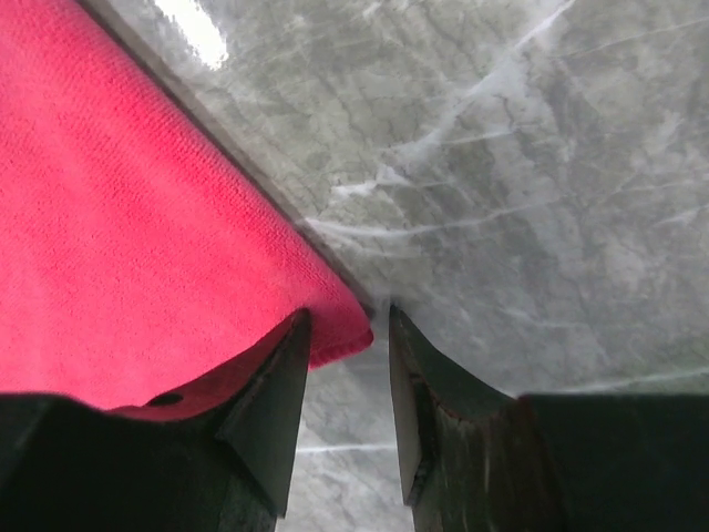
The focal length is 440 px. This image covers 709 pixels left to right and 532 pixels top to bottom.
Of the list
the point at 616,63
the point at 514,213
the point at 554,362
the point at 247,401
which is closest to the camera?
the point at 247,401

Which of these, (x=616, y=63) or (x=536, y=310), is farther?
(x=536, y=310)

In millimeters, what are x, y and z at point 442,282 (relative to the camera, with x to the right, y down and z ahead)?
(26, 6, 141)

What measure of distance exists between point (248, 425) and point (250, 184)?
7.6 cm

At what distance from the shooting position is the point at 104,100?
11.7 centimetres

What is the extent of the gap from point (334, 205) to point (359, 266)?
22mm

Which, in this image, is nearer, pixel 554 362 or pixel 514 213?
pixel 514 213

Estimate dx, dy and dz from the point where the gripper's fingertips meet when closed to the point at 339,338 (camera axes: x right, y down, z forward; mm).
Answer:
(-3, 8, 4)

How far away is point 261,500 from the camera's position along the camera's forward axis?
3.43 inches

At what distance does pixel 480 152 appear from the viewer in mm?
119

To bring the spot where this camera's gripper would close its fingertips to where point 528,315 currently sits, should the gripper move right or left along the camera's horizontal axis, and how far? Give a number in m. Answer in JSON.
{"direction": "right", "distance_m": 0.061}

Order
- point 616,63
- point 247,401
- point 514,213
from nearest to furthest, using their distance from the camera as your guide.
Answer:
1. point 247,401
2. point 616,63
3. point 514,213

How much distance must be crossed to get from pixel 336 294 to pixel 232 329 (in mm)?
41

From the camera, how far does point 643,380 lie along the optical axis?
15.5 cm

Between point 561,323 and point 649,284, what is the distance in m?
0.029

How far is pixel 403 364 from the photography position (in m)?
0.099

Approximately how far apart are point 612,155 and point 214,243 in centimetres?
11.8

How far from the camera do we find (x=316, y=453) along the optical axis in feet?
0.630

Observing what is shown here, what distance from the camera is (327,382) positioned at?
0.169 metres

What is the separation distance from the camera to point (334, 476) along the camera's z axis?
0.199 metres

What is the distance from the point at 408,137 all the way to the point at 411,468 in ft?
0.269

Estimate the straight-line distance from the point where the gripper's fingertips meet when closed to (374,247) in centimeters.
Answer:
2.8

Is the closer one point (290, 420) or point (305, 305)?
point (290, 420)

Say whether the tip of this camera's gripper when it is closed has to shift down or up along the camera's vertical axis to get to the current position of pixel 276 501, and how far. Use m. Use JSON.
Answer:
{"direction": "down", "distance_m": 0.036}

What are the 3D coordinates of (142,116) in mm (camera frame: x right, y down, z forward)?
(-61, -40, 119)

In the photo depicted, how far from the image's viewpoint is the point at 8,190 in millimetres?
132

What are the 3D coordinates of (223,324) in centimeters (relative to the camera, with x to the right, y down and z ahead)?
(-4.9, 2.1, 15.4)
